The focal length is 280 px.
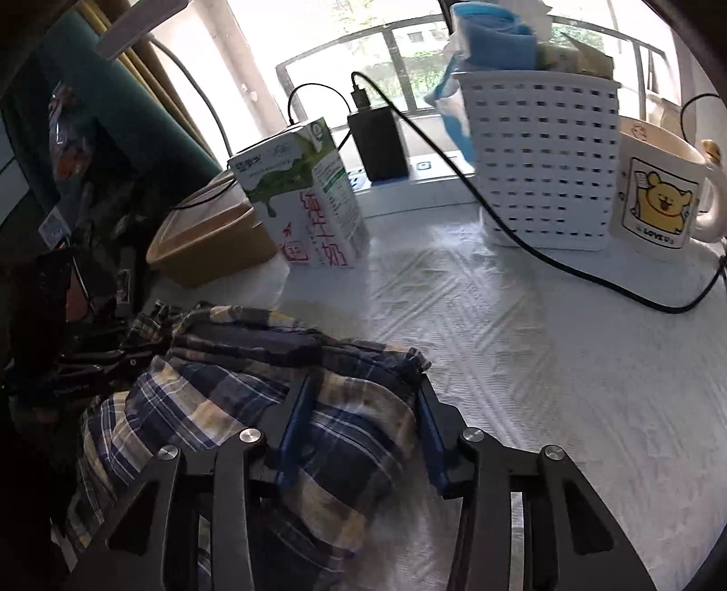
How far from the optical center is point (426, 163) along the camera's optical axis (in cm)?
22.4

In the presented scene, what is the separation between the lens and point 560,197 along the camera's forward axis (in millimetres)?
120

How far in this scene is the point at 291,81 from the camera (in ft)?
4.471

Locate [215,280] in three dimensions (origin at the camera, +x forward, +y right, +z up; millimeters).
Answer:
(264, -151, 33)

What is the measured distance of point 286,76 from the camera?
4.340ft

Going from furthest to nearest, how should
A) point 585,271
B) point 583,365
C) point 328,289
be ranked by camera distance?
point 328,289
point 585,271
point 583,365

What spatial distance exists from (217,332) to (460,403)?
0.423 feet

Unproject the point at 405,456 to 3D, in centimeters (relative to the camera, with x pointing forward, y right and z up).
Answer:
(9.7, 1.8, -5.6)

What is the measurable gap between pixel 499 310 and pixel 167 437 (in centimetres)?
17.9

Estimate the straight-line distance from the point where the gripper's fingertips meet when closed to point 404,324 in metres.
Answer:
0.045

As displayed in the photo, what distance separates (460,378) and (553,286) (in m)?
0.079

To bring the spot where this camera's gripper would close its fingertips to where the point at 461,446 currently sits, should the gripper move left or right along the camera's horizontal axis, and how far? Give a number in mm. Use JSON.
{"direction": "right", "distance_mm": 29}

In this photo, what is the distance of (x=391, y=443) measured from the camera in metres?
0.092

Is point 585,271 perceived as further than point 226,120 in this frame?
No

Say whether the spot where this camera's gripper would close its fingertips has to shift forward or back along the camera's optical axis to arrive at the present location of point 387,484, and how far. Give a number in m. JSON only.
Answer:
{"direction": "back", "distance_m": 0.040}

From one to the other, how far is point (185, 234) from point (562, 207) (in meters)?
0.308

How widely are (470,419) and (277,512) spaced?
0.281ft

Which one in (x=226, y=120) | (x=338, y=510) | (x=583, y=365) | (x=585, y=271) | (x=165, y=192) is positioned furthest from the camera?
(x=226, y=120)

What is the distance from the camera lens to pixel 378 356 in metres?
0.107

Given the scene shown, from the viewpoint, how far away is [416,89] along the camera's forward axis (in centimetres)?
121.8

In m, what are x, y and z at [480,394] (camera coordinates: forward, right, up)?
(0.114, 0.054, -0.037)

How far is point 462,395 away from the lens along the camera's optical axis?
0.383 ft

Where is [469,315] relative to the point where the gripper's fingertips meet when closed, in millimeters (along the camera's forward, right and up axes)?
(14, 58, 35)

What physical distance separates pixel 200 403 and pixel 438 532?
119mm

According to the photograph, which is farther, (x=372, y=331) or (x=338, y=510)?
(x=372, y=331)

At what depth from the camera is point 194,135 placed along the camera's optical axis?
28.5cm

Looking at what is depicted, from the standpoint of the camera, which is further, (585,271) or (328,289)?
(328,289)
